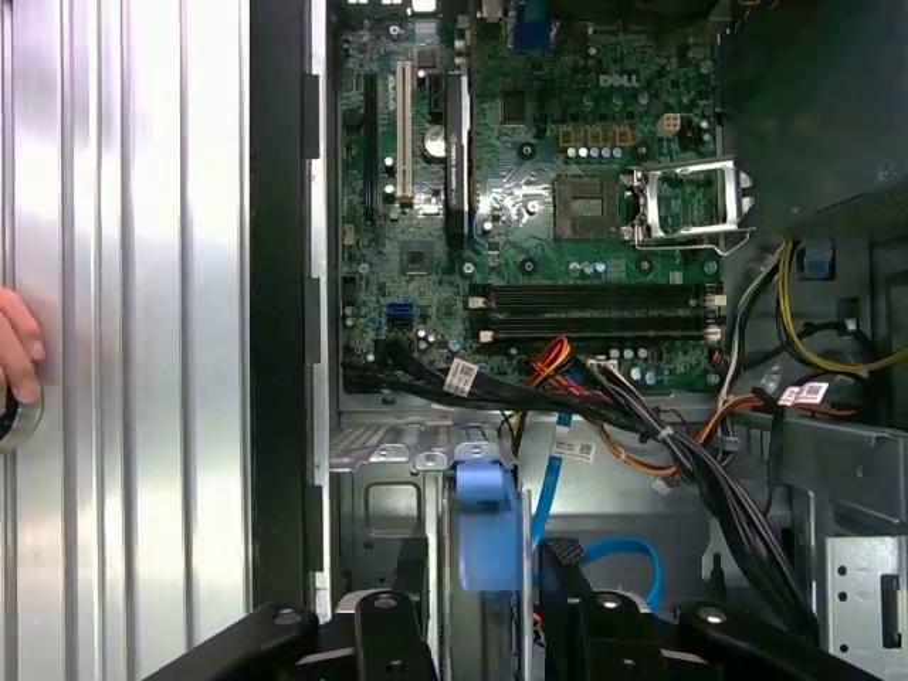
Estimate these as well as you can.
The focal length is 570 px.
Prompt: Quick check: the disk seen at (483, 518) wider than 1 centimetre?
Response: Yes.

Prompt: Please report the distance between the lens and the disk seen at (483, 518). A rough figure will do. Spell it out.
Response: Twenty-one centimetres.

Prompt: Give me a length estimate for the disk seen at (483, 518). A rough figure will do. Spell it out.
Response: Five centimetres.

